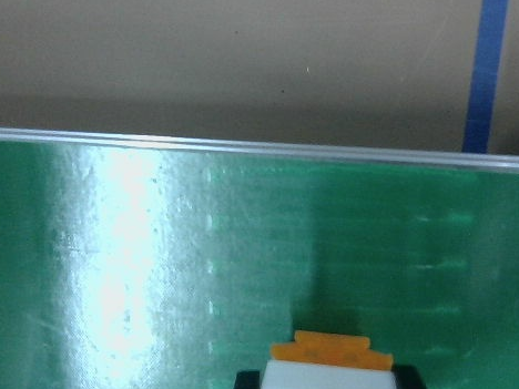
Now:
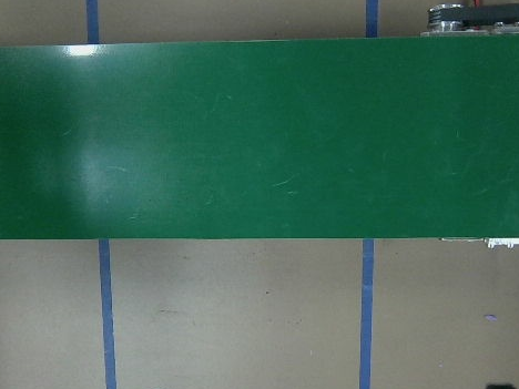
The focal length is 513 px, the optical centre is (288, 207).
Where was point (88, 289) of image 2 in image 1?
out of view
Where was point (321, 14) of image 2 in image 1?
[381, 55]
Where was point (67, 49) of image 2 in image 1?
out of view
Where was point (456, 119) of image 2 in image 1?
out of view
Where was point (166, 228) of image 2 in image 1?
out of view
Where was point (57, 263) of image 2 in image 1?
out of view
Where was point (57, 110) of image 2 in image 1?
out of view
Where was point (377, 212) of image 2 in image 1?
out of view
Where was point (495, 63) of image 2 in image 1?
out of view
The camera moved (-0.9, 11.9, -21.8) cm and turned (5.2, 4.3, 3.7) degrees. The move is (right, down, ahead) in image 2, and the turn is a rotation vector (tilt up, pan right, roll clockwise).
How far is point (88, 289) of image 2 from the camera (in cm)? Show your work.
Same point in image 1: out of view, so can't triangulate
Depth by eye ≈ 48.2 cm
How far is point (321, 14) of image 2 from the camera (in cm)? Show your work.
Same point in image 1: (381, 55)
Lens distortion: small
With the camera's turn undone = (381, 55) rotated by (-5.2, -4.3, -3.7) degrees = (332, 101)
Disparity in y = 101 − 14 = 87 px
Pixels from centre = 101 − 207 = -106 px
Depth = (focal length × move down − pixels from centre × move ahead) ÷ disparity = (513 × 11.9 − (-106) × (-21.8)) ÷ 87 = (6104.7 − 2310.8) ÷ 87 = 3793.9 ÷ 87 = 43.6 cm
